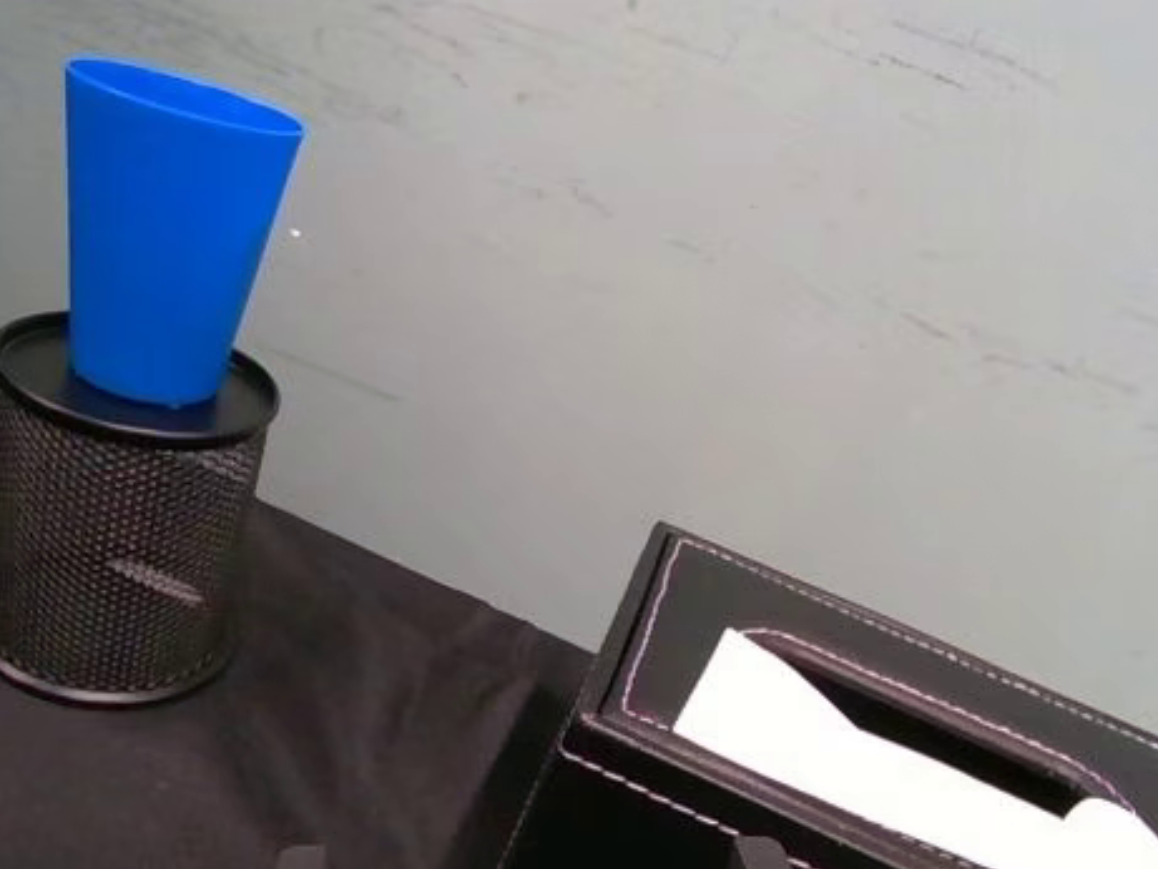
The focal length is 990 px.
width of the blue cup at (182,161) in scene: 5.1 cm.
